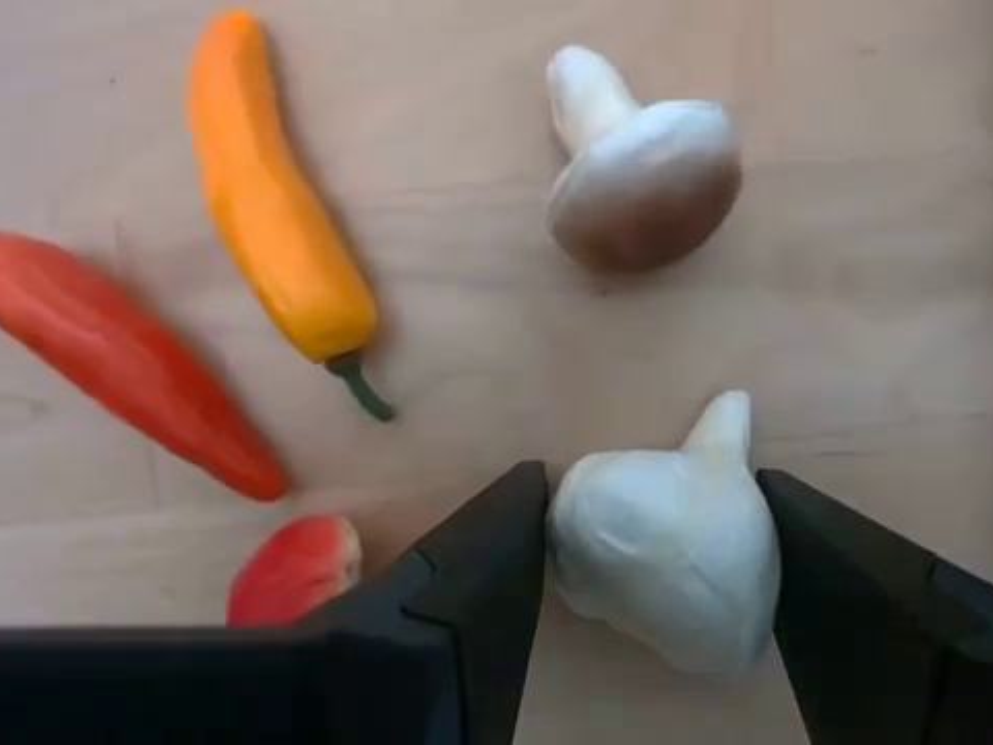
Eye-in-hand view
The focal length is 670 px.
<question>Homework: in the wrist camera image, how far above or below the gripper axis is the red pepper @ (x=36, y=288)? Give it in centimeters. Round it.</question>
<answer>3 cm up.</answer>
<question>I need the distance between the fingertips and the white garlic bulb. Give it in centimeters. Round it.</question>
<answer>2 cm.</answer>
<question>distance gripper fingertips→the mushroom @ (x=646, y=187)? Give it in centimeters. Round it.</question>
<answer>5 cm.</answer>
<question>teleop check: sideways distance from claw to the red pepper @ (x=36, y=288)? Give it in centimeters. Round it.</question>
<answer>9 cm to the left.</answer>
